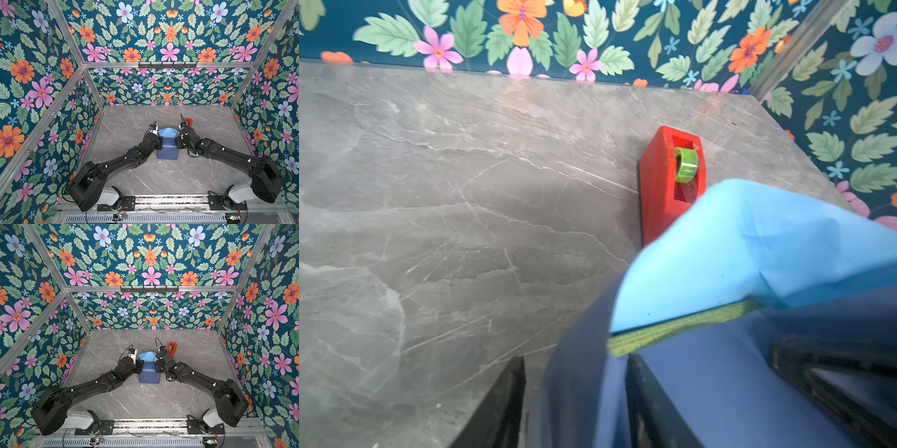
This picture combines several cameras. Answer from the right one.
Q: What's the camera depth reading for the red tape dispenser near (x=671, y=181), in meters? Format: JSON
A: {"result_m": 0.294}
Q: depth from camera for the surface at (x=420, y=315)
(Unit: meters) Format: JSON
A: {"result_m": 0.200}
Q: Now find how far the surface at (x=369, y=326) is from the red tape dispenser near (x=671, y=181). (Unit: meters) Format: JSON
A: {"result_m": 0.311}
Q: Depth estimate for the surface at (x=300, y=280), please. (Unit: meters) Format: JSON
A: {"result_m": 0.184}
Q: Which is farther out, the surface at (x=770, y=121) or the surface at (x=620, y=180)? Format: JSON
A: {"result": "surface at (x=770, y=121)"}
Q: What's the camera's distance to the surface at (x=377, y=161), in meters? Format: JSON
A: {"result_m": 0.255}
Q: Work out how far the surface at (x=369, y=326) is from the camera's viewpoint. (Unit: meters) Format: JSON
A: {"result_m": 0.185}
